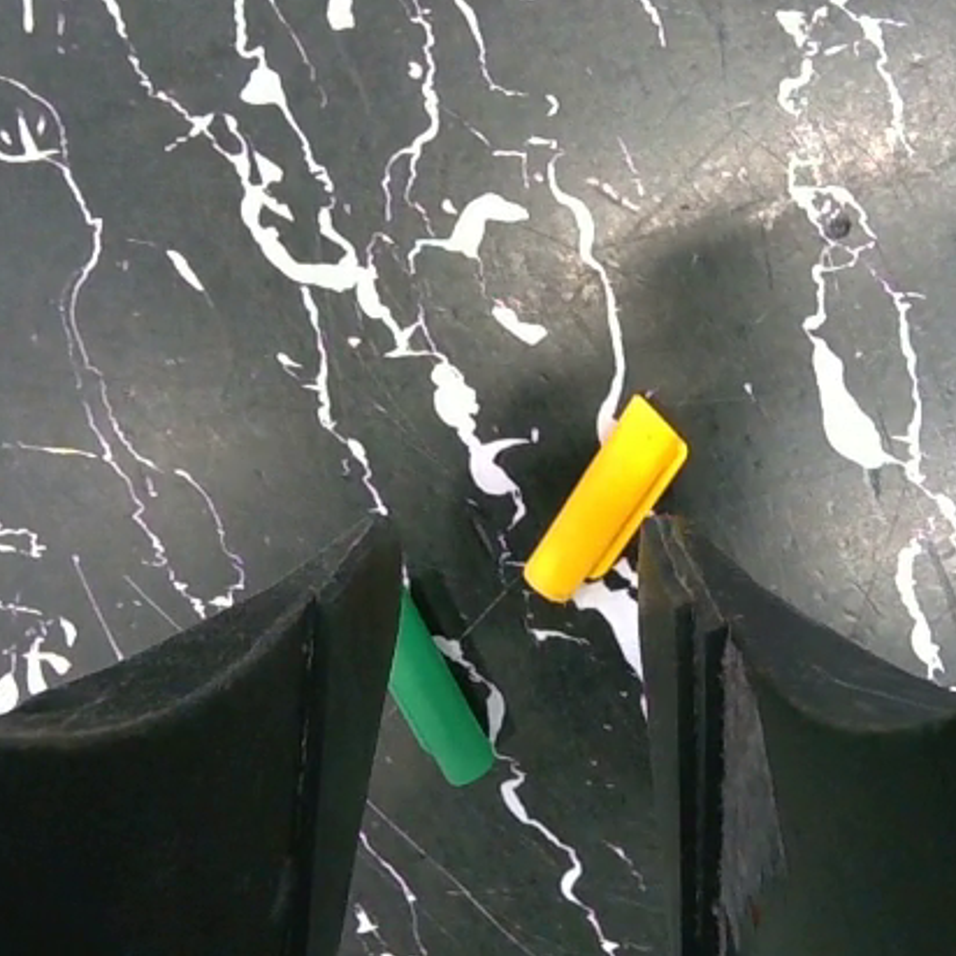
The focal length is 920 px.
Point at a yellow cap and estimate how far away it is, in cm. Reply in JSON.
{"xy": [641, 455], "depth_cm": 16.8}
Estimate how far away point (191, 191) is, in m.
0.181
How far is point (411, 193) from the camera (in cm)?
17.5
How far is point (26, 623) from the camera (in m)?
0.201
